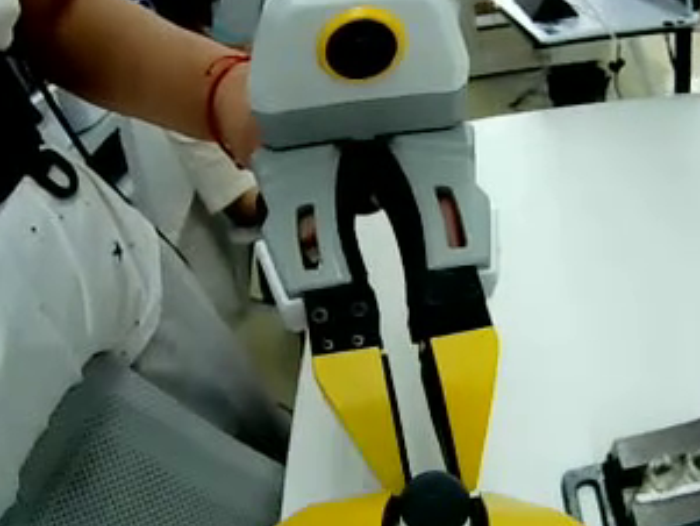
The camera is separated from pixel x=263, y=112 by 16.6 centimetres.
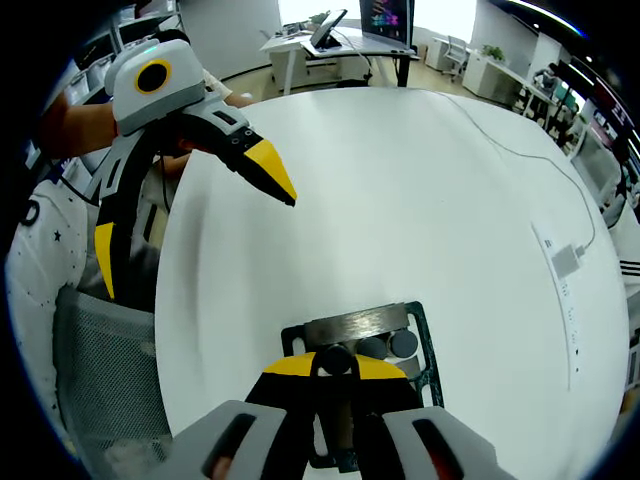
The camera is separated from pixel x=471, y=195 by 25.1 centimetres.
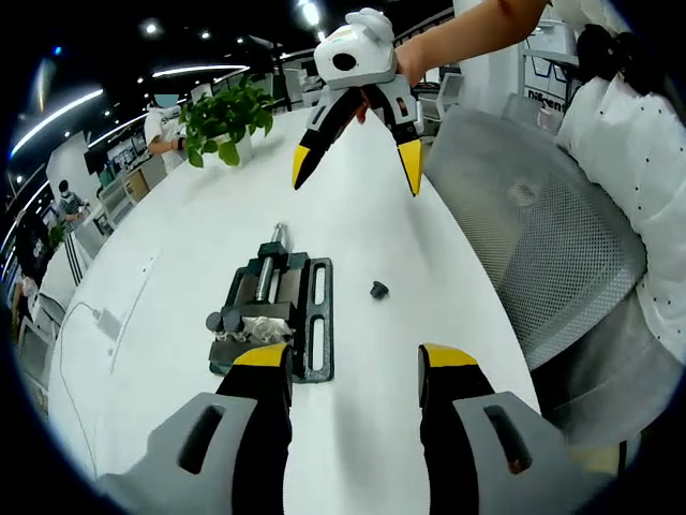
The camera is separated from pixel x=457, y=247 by 28.2 centimetres.
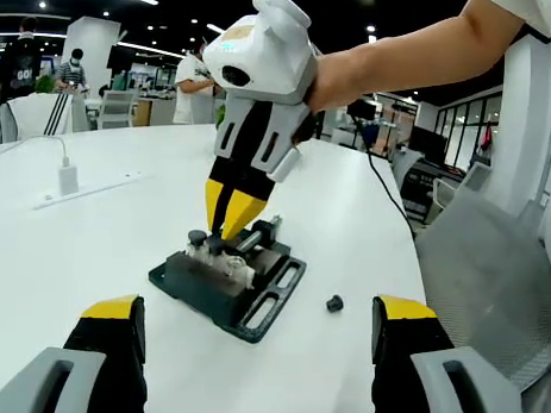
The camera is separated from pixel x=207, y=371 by 16.7 centimetres.
